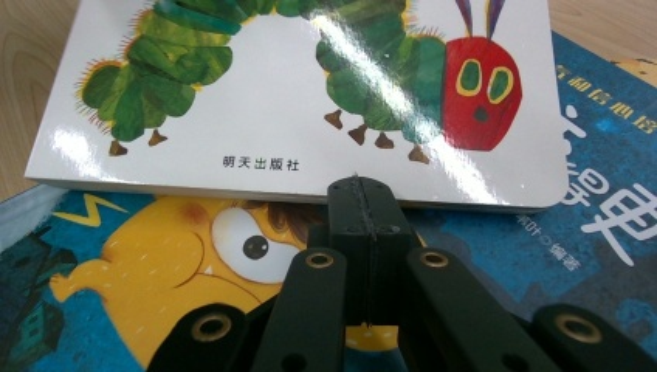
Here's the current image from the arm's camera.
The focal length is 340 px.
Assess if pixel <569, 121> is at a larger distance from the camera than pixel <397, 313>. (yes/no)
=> yes
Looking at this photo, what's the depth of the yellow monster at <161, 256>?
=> 4.4 inches
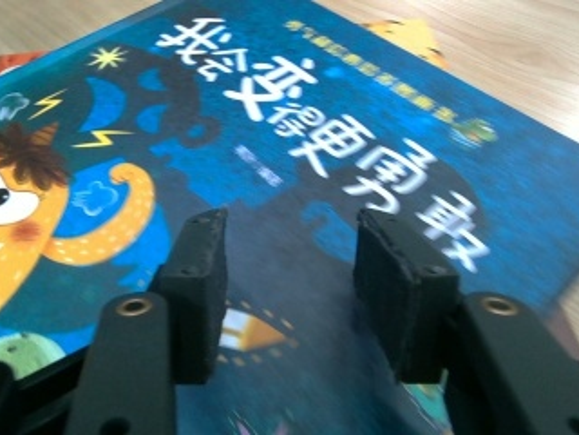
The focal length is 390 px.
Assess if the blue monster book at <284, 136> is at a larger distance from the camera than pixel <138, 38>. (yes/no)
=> no
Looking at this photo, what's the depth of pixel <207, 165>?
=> 5.5 inches
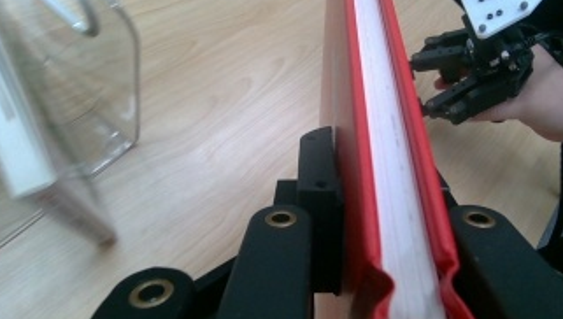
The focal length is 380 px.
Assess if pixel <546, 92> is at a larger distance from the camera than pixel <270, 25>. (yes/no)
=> no
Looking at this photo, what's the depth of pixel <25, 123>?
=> 7.1 inches
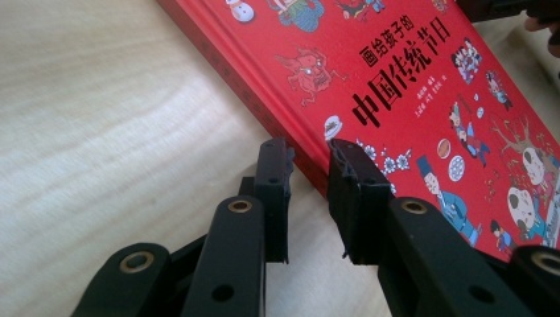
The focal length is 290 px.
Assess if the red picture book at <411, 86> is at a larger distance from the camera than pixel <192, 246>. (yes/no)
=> yes
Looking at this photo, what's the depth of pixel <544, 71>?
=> 10.3 inches
